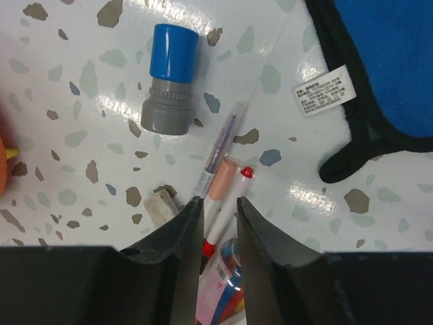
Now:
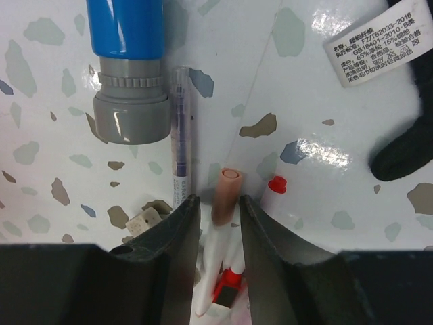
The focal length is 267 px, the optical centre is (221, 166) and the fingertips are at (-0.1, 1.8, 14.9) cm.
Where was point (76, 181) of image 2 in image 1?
[107, 164]
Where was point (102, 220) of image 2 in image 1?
[120, 198]
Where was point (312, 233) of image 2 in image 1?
[279, 222]
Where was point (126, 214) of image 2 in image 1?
[140, 195]
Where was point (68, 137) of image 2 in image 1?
[111, 129]
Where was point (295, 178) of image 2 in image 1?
[269, 176]
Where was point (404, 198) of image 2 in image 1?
[342, 199]
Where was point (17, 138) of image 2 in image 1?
[71, 126]
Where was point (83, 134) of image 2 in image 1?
[122, 129]
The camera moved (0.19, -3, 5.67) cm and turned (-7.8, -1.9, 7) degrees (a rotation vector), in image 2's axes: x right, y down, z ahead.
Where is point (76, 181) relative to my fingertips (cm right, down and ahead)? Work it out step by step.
Match in image 1: (107, 164)
Lens distortion: small
Corrected for the turn = (107, 164) rotated by (7.8, 1.9, -7) degrees = (115, 141)
Shift in y = 141 - 181 = -40 px
Pixels from centre = 141 - 166 = -25 px
Depth = (focal length * move down - pixels from centre * move ahead) / shift = (267 * (-3) - (-25) * 5.67) / (-40) = (-801 - (-141.75)) / (-40) = -659.25 / (-40) = 16.5 cm
Right of the camera = (x - centre x) * depth / focal length = (76 - 221) * 16.5 / 267 = -9.0 cm
Down from the camera = (y - centre y) * depth / focal length = (181 - 166) * 16.5 / 267 = 0.9 cm
From the fingertips = (right, down, depth) - fingertips = (-9.0, 0.9, 16.5) - (-0.1, 1.8, 14.9) = (-8.9, -0.9, 1.6) cm
Between the fingers? no
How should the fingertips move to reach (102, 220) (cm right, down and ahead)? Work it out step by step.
Match in image 1: (120, 198)
Lens distortion: small
Corrected for the turn = (120, 198) rotated by (7.8, 1.9, -7) degrees = (133, 173)
Shift in y = 173 - 220 = -47 px
Pixels from centre = 173 - 166 = 7 px
Depth = (focal length * move down - pixels from centre * move ahead) / shift = (267 * (-3) - 7 * 5.67) / (-47) = (-801 - 39.69) / (-47) = -840.69 / (-47) = 17.9 cm
Right of the camera = (x - centre x) * depth / focal length = (102 - 221) * 17.9 / 267 = -8.0 cm
Down from the camera = (y - centre y) * depth / focal length = (220 - 166) * 17.9 / 267 = 3.6 cm
From the fingertips = (right, down, depth) - fingertips = (-8.0, 3.6, 17.9) - (-0.1, 1.8, 14.9) = (-7.9, 1.8, 3.0) cm
Between the fingers? no
